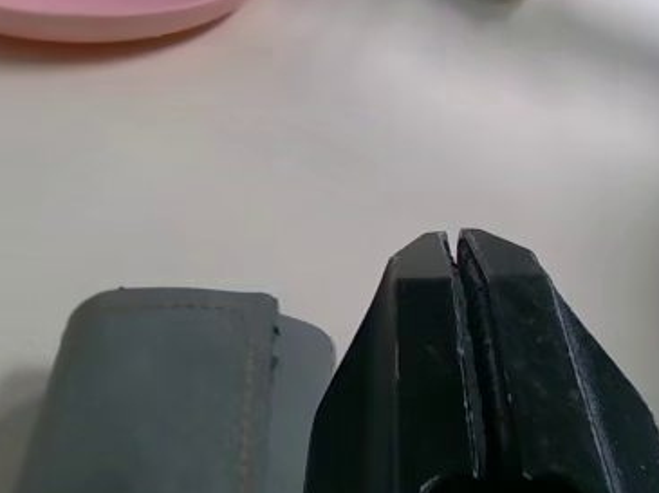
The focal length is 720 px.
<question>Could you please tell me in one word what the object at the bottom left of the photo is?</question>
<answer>Case</answer>
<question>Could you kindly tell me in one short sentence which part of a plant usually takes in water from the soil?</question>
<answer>The roots usually take in water from the soil.</answer>
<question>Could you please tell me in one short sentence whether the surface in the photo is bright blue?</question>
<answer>No, the surface is a whitish colour.</answer>
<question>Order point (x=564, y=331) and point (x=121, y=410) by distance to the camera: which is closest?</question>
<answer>point (x=564, y=331)</answer>
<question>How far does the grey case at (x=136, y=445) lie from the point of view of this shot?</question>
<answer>roughly 15.2 cm</answer>
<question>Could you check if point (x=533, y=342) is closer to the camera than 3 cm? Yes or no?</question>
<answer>no</answer>
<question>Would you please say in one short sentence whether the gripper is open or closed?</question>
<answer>The gripper is closed.</answer>
